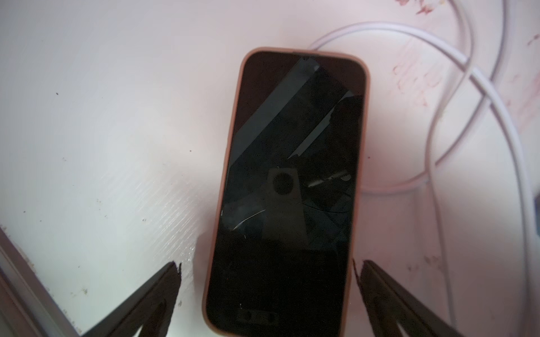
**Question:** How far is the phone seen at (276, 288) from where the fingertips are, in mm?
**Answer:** I'd put it at 10 millimeters.

